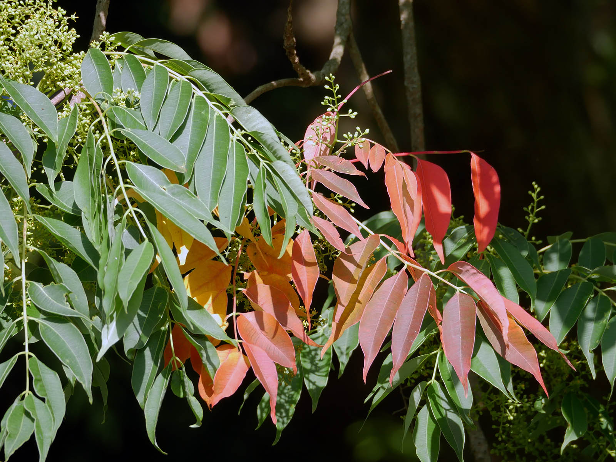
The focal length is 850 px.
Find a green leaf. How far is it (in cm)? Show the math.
Pixel: (212, 160)
Opposite edges: (206, 206), (219, 114)
Size in pixels = sqrt((219 - 206)^2 + (206 - 114)^2) = 93 px
Physical size ≈ 6.1 cm
Depth = focal length * physical size / size in pixels = 850 * 6.1 / 93 = 55.8 cm
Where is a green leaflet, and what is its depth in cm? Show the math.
Pixel: (568, 308)
Opposite edges: (553, 334), (584, 283)
Size in pixels = sqrt((584 - 553)^2 + (334 - 283)^2) = 60 px
Physical size ≈ 4.9 cm
Depth = focal length * physical size / size in pixels = 850 * 4.9 / 60 = 69.4 cm
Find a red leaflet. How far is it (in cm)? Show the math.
Pixel: (380, 317)
Opposite edges: (364, 382), (401, 271)
Size in pixels = sqrt((401 - 364)^2 + (382 - 271)^2) = 117 px
Physical size ≈ 8.0 cm
Depth = focal length * physical size / size in pixels = 850 * 8.0 / 117 = 58.1 cm
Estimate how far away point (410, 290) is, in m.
0.59
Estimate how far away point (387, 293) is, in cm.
59.0
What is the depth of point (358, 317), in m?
0.59
